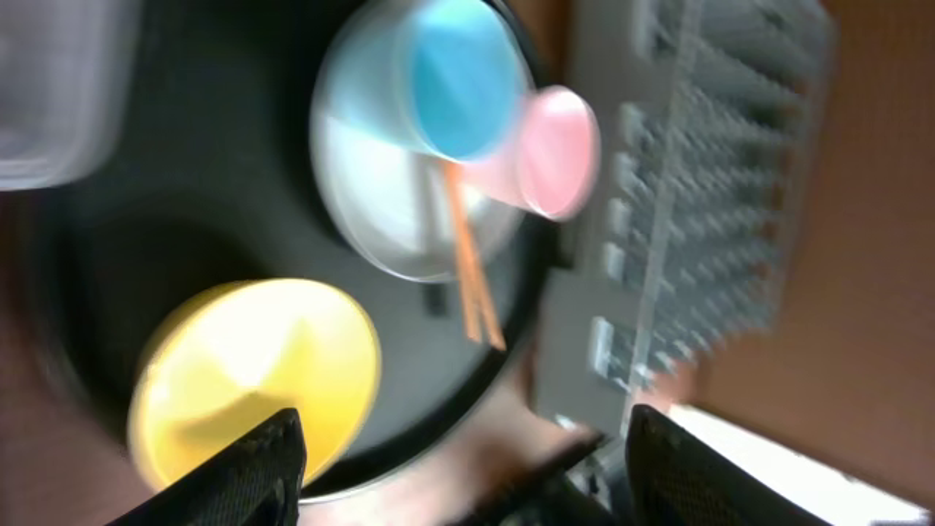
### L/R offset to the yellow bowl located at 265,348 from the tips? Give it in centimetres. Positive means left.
+11.8

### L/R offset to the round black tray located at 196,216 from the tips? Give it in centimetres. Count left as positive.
+13.8

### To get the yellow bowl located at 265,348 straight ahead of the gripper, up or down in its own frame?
down

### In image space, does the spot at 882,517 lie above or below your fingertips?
below

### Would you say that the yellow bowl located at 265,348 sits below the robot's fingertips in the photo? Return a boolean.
false

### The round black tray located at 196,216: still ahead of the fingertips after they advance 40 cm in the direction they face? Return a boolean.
false

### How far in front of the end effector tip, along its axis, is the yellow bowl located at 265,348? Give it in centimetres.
15.5

